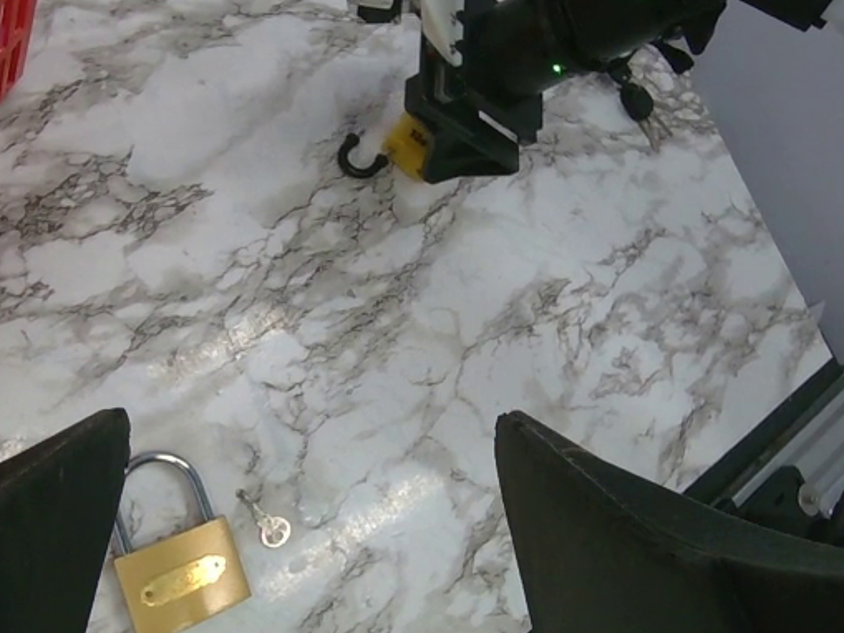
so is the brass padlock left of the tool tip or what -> Yep
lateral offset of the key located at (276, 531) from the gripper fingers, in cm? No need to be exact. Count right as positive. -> -3
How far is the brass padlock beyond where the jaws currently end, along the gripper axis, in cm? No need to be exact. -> 5
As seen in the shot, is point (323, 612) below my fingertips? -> Yep
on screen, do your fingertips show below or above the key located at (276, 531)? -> Above
